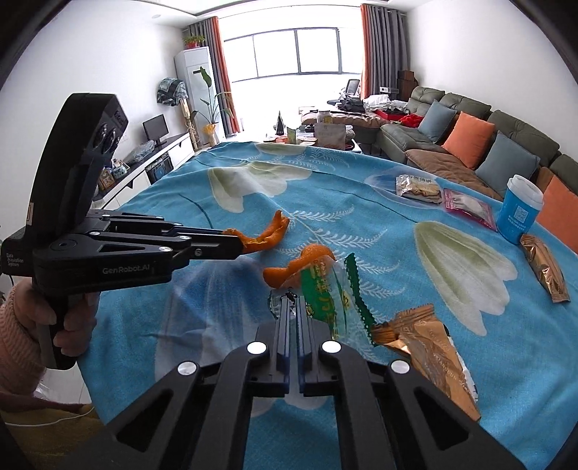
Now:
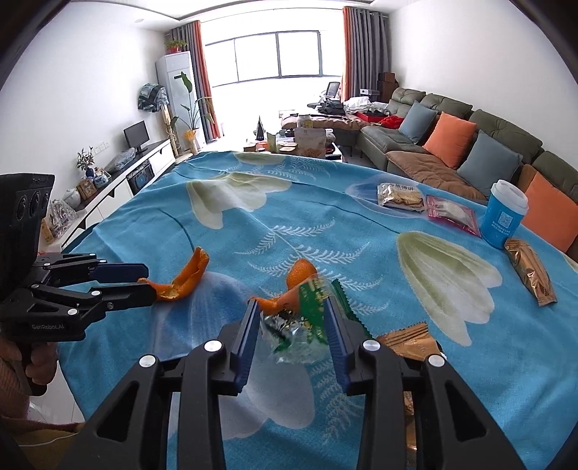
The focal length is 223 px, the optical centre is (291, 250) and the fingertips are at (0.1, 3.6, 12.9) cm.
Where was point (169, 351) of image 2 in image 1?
[183, 325]
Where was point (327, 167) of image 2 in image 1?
[347, 159]
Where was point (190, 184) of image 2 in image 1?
[212, 171]
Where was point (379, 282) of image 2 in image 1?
[396, 267]
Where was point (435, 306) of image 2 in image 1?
[451, 293]
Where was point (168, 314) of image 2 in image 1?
[184, 290]
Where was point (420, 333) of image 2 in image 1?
[428, 315]
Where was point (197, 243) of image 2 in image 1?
[217, 225]
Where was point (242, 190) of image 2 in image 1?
[263, 177]
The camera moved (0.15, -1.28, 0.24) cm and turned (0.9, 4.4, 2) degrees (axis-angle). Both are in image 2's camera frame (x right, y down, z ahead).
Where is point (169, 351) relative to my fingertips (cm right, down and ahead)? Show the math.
Match in image 1: (183, 325)
Lens distortion: too large to triangulate
Depth: about 13.3 cm
Right of the camera: about -8.9 cm
Down from the camera: about 7.3 cm
From the fingertips = (right, down, depth) - fingertips = (-8.9, 7.3, 13.3) - (0.1, 3.6, 12.9) = (-9.0, 3.7, 0.4) cm
Between the fingers? no
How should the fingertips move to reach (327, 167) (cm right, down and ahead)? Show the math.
Match in image 1: (347, 159)
Lens distortion: small
Without the rotation = (347, 159) rotated by (-0.9, -4.4, -2) degrees = (326, 163)
Shift in y = 163 - 167 = -4 px, too small to triangulate
Depth: about 32.5 cm
Right of the camera: about 5.7 cm
Down from the camera: about -12.9 cm
From the fingertips = (right, down, depth) - fingertips = (5.7, -12.9, 32.5) - (0.1, 3.6, 12.9) = (5.6, -16.5, 19.6) cm
Between the fingers? no
